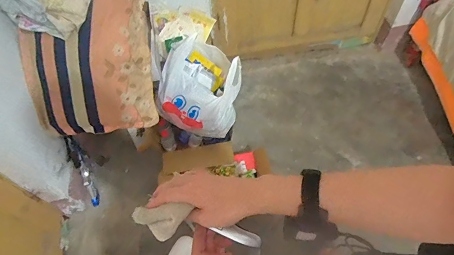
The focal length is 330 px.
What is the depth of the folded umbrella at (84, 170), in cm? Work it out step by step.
Opposite edges: (64, 136), (99, 203)
True size ≈ 34.3 cm
Size in pixels = √((99 − 64)² + (203 − 136)²) = 76 px
Depth = focal length × true size ÷ size in pixels = 330 × 34.3 ÷ 76 = 148.9 cm
